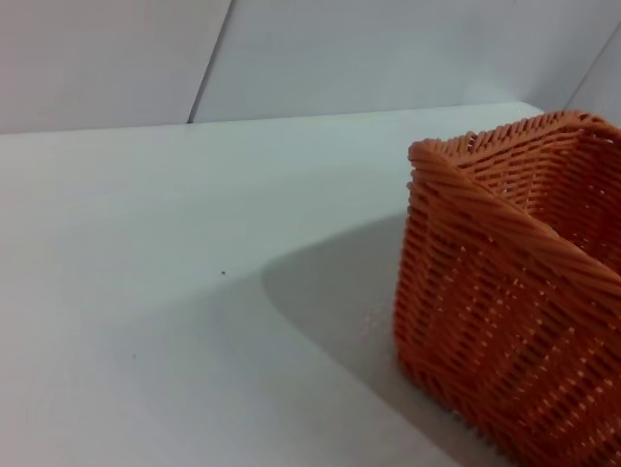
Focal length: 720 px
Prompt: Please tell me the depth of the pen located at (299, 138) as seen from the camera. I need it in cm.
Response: This image doesn't seem to have a pen in it.

